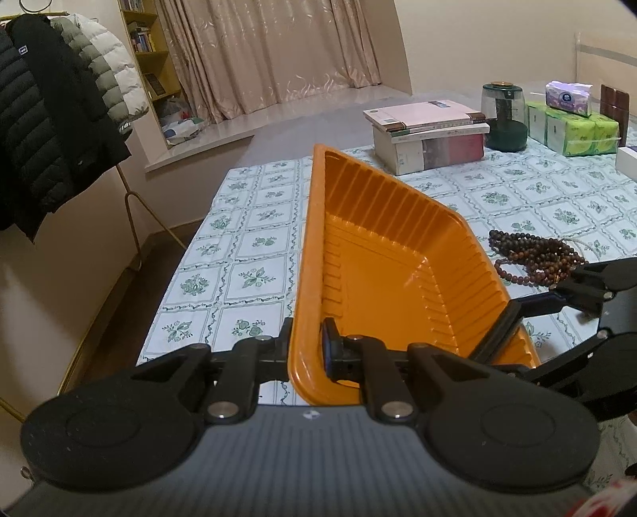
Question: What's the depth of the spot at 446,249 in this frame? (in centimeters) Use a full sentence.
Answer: The distance between the lens and the spot at 446,249 is 30.9 cm.

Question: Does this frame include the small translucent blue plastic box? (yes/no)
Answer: no

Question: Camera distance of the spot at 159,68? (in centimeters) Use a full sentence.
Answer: The spot at 159,68 is at a depth of 168.4 cm.

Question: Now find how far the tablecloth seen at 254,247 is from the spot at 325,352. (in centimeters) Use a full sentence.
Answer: The real-world distance between the spot at 325,352 and the tablecloth seen at 254,247 is approximately 36.0 cm.

